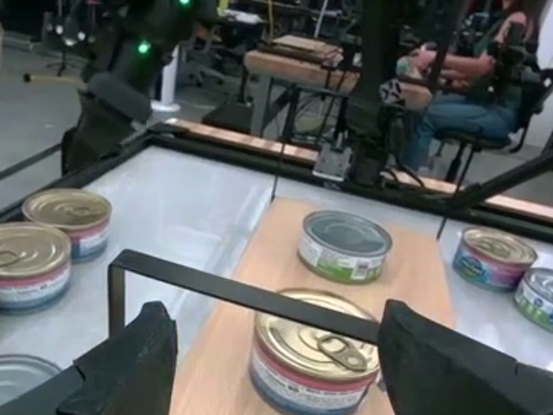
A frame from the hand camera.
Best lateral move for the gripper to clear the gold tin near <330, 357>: left.
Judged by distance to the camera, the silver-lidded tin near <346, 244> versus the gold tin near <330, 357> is farther.
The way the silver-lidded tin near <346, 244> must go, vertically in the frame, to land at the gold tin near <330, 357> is down.
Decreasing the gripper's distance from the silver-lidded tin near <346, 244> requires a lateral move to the right.
